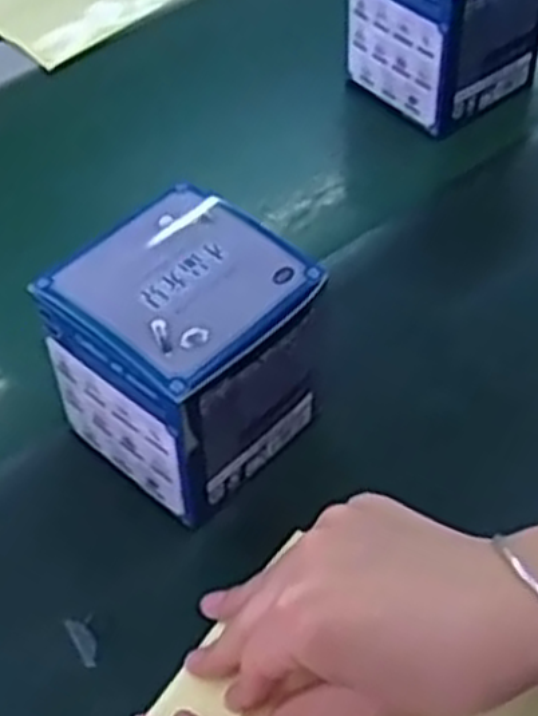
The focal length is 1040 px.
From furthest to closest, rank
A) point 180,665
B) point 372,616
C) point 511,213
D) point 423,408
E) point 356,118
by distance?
1. point 356,118
2. point 511,213
3. point 423,408
4. point 180,665
5. point 372,616

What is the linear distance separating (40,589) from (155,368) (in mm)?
117

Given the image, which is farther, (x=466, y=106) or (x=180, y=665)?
(x=466, y=106)

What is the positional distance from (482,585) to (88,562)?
0.567ft

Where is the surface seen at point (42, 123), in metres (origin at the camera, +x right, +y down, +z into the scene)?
(-0.148, -0.153, 0.687)

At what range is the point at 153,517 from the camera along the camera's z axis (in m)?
0.43

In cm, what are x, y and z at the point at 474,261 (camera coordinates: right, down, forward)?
(10.5, -4.9, 53.1)

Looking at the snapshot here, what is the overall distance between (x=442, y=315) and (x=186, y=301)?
0.581 ft

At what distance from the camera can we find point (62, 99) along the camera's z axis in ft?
2.24

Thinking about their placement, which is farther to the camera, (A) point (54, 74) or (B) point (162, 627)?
(A) point (54, 74)

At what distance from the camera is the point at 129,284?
38.6cm

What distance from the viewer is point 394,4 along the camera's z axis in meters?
0.56

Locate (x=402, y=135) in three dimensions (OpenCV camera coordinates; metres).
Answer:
(0.078, -0.130, 0.610)

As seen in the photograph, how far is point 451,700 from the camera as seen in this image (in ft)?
1.05

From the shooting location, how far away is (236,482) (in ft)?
1.42

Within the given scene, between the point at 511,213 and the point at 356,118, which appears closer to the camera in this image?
the point at 511,213

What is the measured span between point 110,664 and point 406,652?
12.8 cm

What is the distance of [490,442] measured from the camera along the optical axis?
0.48m

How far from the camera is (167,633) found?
0.40 metres

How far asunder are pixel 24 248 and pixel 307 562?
46.2 cm

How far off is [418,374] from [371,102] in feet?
0.66

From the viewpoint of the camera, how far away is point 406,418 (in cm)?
49.0

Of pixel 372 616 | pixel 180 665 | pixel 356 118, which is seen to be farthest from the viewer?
pixel 356 118
